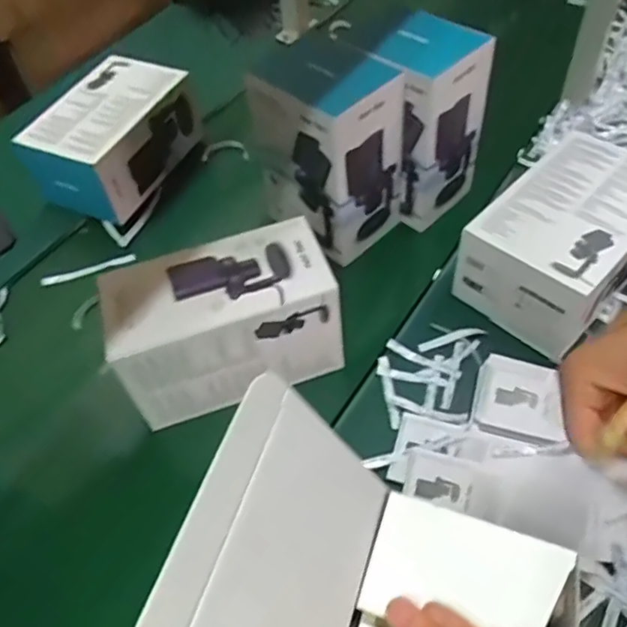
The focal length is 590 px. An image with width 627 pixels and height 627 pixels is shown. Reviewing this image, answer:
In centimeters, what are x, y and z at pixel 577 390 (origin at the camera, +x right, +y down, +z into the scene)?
(16.7, 4.9, 37.5)

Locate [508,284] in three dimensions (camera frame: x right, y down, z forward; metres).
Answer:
(0.217, -0.032, 0.659)

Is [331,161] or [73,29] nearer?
[331,161]

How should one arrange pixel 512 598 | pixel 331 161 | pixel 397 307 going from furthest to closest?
pixel 397 307, pixel 331 161, pixel 512 598

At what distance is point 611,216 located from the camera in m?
0.65

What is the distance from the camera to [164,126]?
860 millimetres

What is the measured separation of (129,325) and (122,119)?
0.38 m

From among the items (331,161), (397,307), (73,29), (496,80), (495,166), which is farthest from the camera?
(495,166)

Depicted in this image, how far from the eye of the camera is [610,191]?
0.67m

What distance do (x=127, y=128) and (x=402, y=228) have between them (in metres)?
0.40

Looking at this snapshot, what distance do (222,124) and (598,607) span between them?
0.84 metres

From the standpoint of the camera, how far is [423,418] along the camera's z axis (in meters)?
0.64

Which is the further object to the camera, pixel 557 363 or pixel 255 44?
pixel 255 44

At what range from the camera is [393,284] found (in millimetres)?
892

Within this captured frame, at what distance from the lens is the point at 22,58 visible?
44.31 inches

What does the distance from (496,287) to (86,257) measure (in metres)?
0.57

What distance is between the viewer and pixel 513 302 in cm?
67.0

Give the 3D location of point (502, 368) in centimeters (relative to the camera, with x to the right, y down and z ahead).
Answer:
(20.9, 6.1, 65.6)

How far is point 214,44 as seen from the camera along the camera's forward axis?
3.942 feet

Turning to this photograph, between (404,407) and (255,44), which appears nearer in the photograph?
(404,407)

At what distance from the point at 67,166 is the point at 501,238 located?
0.57 meters

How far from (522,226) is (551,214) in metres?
0.04

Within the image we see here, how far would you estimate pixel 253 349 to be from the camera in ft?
1.97
